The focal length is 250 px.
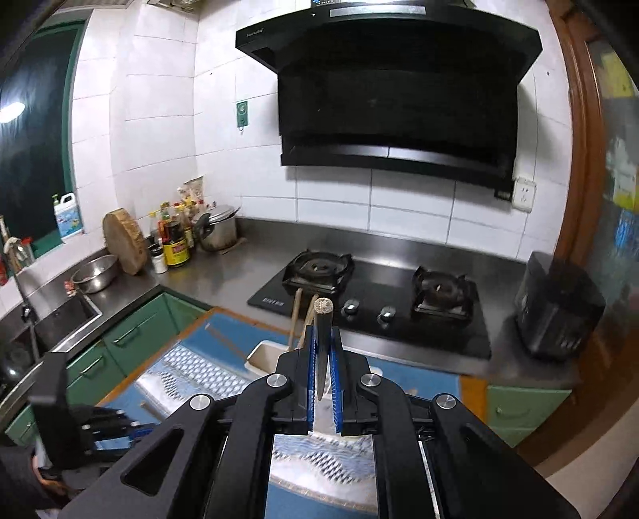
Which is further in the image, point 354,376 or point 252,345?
point 252,345

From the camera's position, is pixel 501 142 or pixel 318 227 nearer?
pixel 501 142

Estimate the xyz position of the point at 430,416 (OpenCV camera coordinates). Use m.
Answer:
(0.036, 0.047, 0.064)

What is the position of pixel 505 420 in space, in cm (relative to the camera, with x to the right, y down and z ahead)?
(48.7, 38.7, 41.0)

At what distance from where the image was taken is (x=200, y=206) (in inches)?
47.61

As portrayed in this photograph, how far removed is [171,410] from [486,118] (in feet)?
3.820

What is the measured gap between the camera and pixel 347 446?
0.339m

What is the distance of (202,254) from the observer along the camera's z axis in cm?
110.8

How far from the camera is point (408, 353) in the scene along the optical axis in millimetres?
566

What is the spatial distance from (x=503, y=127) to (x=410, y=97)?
334mm

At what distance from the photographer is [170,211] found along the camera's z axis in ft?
3.078

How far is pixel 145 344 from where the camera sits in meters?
0.819

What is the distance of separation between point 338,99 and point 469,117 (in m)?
0.454

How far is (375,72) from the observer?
0.612 m

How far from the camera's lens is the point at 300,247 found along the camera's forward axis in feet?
3.731

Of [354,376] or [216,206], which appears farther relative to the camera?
[216,206]

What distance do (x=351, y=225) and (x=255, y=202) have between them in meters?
0.491

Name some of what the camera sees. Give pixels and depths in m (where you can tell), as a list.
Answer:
- gas hob (372, 308): 0.734 m
- pot (218, 230): 1.069 m
- holder (266, 357): 0.390 m
- sink (60, 315)
- steel counter (240, 264): 1.006 m
- black appliance (559, 308)
